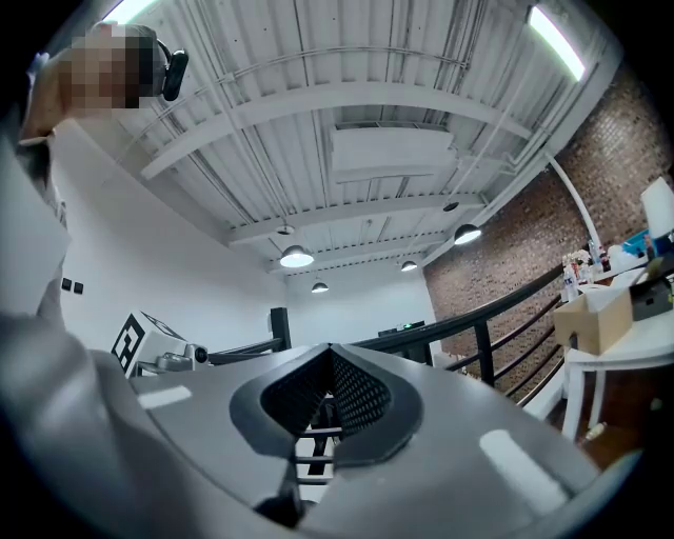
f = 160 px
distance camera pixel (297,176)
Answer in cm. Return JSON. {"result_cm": 209.6}
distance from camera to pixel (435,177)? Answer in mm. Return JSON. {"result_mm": 2378}
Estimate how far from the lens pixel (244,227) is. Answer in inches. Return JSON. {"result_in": 111.3}
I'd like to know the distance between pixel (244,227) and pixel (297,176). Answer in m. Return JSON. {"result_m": 1.510}
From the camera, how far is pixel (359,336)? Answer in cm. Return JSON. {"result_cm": 539.9}
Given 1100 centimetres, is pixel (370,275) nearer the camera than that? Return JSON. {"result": true}
